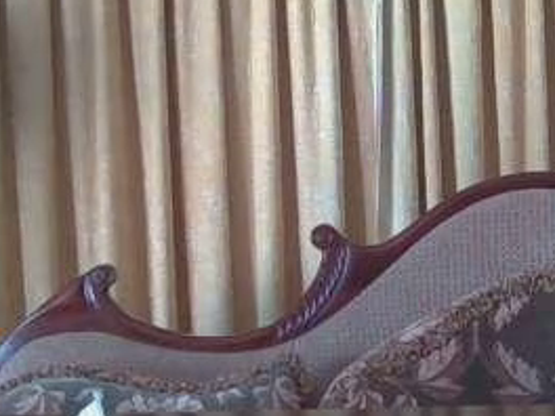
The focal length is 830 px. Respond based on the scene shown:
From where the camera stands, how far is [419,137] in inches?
98.61

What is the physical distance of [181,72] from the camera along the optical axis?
2.579 meters

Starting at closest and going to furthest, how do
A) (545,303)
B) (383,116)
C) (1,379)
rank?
(545,303), (1,379), (383,116)

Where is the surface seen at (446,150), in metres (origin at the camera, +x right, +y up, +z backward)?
(0.521, 0.176, -2.519)

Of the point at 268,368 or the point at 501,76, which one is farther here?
the point at 501,76

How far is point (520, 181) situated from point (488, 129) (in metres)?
0.599

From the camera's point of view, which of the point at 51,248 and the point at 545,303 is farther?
the point at 51,248

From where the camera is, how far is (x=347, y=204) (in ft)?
8.210

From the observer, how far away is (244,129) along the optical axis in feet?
8.385

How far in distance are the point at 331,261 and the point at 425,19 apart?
922 millimetres

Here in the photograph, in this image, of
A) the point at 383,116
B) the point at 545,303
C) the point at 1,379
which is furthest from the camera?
the point at 383,116

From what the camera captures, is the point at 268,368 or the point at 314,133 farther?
the point at 314,133

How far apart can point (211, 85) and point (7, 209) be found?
0.760m

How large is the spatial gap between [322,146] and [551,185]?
2.557ft

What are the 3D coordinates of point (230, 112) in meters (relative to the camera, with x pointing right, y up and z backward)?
(-0.140, 0.289, -2.556)

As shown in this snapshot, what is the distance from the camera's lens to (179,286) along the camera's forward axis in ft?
8.472

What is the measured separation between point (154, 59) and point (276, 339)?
1.042 m

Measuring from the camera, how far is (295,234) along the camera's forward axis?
8.344 feet

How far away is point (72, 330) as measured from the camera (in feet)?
6.664

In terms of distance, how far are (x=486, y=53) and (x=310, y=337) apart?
1104 mm

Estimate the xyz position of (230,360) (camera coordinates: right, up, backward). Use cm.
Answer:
(-11.0, -36.2, -193.8)

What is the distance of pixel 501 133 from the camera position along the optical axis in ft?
8.250

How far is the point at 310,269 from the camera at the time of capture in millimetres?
2531
